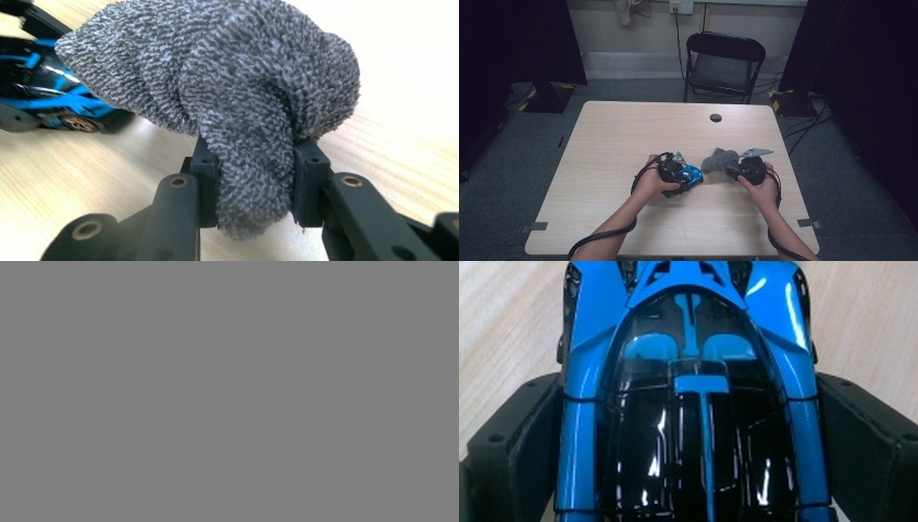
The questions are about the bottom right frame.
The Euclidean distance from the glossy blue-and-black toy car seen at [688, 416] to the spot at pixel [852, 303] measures 9.2 centimetres.
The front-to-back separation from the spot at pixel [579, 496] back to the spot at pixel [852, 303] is 6.4 centimetres.
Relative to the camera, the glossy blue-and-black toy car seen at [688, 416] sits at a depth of 7.2 centimetres.
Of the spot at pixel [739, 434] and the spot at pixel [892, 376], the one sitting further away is the spot at pixel [892, 376].
